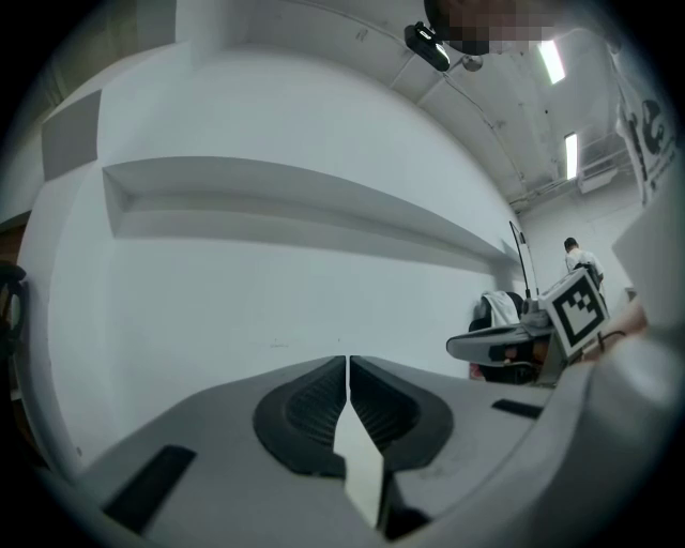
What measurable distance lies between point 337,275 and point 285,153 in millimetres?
377

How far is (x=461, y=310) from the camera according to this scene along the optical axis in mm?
790

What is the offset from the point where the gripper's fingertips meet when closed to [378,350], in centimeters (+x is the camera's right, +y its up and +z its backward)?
(11.0, -21.3, -40.7)

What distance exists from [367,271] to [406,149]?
22.64 inches

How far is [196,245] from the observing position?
34.9 centimetres

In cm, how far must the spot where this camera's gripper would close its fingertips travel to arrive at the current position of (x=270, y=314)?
36.4

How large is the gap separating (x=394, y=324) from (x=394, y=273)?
7.72 inches

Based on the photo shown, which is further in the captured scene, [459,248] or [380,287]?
[459,248]

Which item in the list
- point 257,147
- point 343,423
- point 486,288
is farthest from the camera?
point 486,288

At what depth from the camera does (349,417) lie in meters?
0.427

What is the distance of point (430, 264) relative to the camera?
0.728m

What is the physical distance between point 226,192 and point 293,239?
0.256 meters

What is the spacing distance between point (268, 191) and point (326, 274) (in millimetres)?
308

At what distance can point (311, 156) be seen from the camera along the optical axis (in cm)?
37.1

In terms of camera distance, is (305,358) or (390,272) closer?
(305,358)

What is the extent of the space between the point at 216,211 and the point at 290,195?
0.227 m

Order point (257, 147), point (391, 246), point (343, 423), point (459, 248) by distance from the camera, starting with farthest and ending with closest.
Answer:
point (459, 248)
point (391, 246)
point (343, 423)
point (257, 147)

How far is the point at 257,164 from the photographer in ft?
1.049

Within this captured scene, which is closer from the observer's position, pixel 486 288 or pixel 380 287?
pixel 380 287

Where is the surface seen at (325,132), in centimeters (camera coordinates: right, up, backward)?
(-5.6, 44.5, -41.2)

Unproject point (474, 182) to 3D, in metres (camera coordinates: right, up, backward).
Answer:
(1.028, 0.714, -0.964)

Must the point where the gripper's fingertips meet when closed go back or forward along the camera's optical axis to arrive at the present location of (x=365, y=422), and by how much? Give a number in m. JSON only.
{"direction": "back", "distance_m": 0.027}

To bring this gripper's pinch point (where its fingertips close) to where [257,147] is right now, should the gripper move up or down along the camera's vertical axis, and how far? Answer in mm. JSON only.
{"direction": "up", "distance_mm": 366}

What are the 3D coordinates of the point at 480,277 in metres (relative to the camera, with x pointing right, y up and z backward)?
(1.004, -0.035, -0.985)

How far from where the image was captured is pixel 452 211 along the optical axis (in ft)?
2.069

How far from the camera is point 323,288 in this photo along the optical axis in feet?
1.585

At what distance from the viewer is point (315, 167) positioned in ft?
1.210
